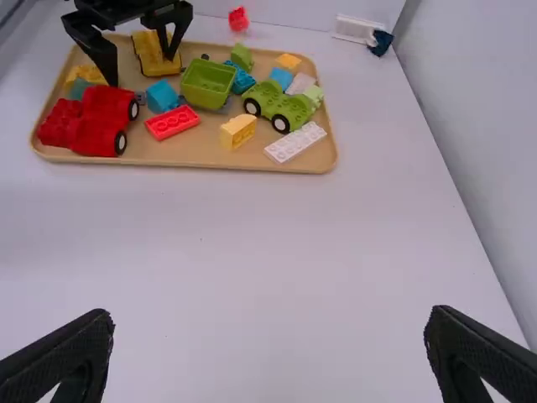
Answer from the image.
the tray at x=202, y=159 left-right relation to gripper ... Left.
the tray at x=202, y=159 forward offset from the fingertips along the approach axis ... 32.9 centimetres.
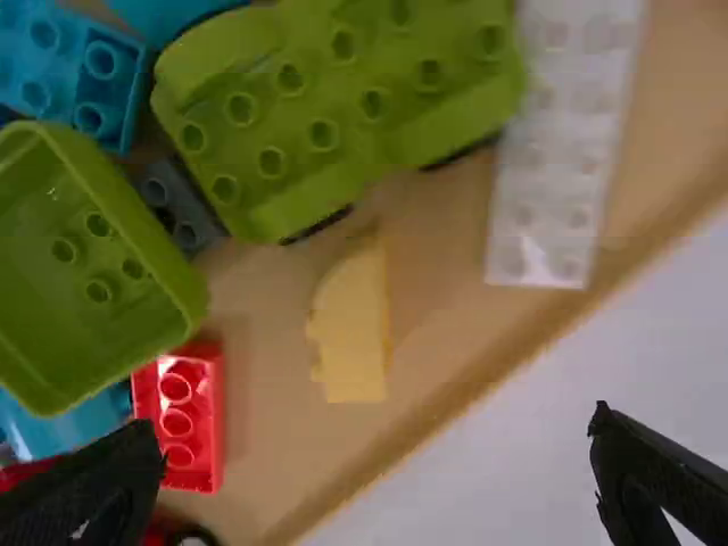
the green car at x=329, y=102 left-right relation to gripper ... Left.
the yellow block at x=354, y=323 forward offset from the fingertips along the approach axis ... 4.6 centimetres.
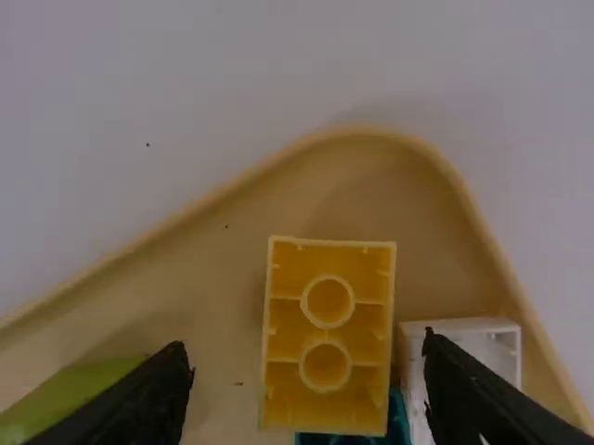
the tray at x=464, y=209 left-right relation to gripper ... Right.
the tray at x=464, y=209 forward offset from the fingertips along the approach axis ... 3.3 centimetres.
